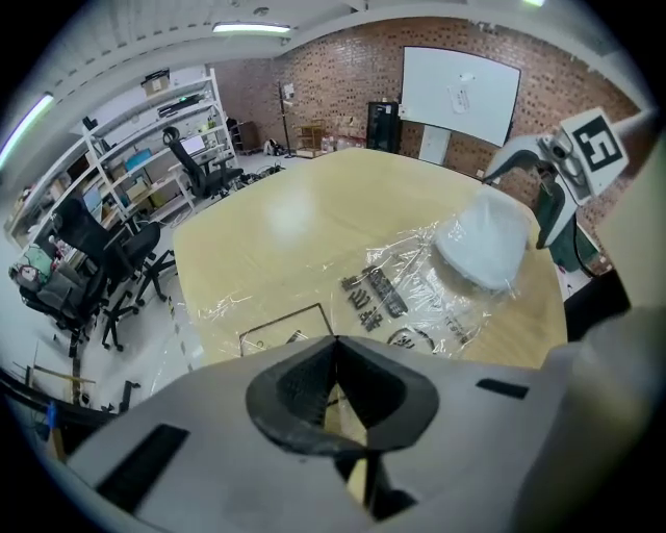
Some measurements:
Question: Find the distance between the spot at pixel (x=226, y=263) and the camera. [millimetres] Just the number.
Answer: 163

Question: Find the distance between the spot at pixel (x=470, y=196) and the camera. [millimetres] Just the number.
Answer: 249

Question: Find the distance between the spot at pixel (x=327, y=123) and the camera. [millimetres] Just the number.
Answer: 2425

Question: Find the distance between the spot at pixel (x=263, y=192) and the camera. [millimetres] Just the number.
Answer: 278

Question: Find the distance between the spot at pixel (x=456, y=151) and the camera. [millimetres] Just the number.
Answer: 1567

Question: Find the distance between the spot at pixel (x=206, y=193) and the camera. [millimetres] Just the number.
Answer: 1312

